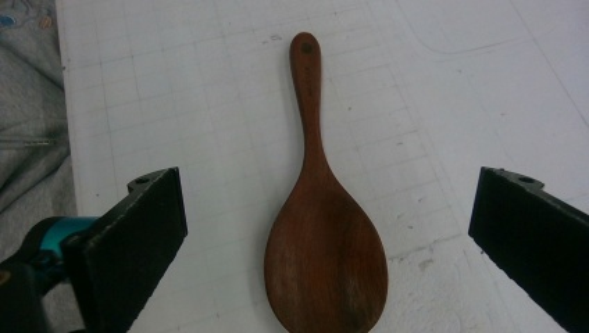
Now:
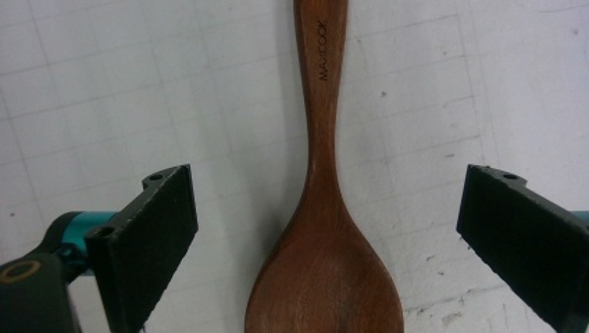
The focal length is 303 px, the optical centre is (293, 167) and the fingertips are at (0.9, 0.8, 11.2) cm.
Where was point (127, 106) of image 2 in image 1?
[186, 121]
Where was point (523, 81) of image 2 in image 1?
[436, 98]
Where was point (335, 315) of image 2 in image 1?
[333, 260]
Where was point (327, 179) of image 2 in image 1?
[317, 154]
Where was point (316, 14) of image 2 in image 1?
[303, 63]
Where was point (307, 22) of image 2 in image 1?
[298, 67]
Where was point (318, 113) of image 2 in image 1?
[308, 114]
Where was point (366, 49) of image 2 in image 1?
[335, 84]
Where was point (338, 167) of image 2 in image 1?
[325, 151]
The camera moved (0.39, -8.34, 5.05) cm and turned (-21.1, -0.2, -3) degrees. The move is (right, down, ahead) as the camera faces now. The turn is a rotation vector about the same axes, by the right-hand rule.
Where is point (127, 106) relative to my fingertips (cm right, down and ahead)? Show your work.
Match in image 1: (186, 121)
Lens distortion: small
With the camera's turn undone = (186, 121) rotated by (21.1, 0.2, 3) degrees = (178, -13)
Shift in y = -13 − 106 = -119 px
Pixels from centre = -13 − 167 = -180 px
Depth = (focal length × move down − pixels from centre × move ahead) / shift = (303 × (-8.34) − (-180) × 5.05) / (-119) = (-2527.02 − (-909)) / (-119) = -1618.02 / (-119) = 13.6 cm
Right of the camera = (x − centre x) × depth / focal length = (127 − 293) × 13.6 / 303 = -7.5 cm
Down from the camera = (y − centre y) × depth / focal length = (106 − 167) × 13.6 / 303 = -2.7 cm
Offset = (right, down, depth) − fingertips = (-7.5, -2.7, 13.6) − (0.9, 0.8, 11.2) = (-8.4, -3.5, 2.4) cm
Between the fingers? no
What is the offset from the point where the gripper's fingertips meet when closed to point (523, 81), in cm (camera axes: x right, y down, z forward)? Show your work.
Match in image 1: (436, 98)
Lens distortion: small
With the camera's turn undone = (436, 98) rotated by (21.1, 0.2, 3) degrees = (469, -27)
Shift in y = -27 − 81 = -108 px
Pixels from centre = -27 − 167 = -194 px
Depth = (focal length × move down − pixels from centre × move ahead) / shift = (303 × (-8.34) − (-194) × 5.05) / (-108) = (-2527.02 − (-979.7)) / (-108) = -1547.32 / (-108) = 14.3 cm
Right of the camera ≈ 11.0 cm
Down from the camera ≈ -4.1 cm
Offset = (right, down, depth) − fingertips = (11.0, -4.1, 14.3) − (0.9, 0.8, 11.2) = (10.1, -4.9, 3.1) cm
Between the fingers? no
